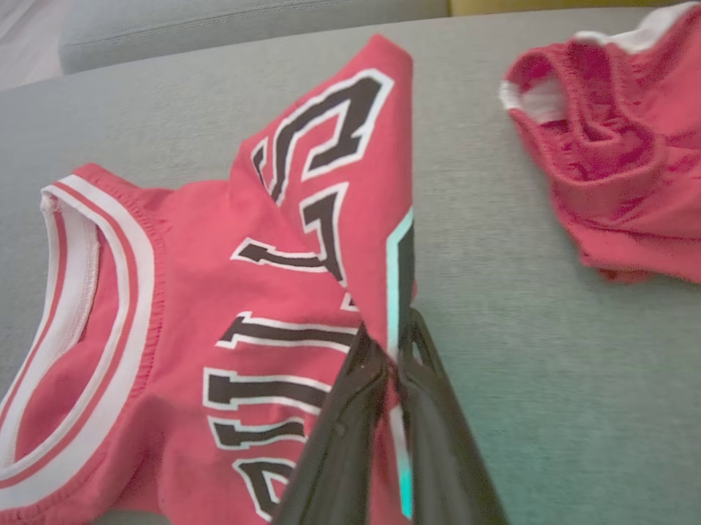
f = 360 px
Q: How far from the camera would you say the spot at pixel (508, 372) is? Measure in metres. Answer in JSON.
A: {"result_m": 0.15}
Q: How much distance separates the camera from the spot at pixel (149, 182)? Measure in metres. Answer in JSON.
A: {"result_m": 0.25}
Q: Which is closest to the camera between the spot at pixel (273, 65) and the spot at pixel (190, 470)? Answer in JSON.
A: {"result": "spot at pixel (190, 470)"}
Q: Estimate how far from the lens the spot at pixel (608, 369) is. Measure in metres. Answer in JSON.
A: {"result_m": 0.15}
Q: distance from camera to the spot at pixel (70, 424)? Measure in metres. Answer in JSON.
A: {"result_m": 0.15}
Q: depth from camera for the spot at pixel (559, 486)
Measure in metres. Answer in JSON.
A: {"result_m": 0.13}
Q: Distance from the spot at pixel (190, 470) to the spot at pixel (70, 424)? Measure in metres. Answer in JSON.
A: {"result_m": 0.06}
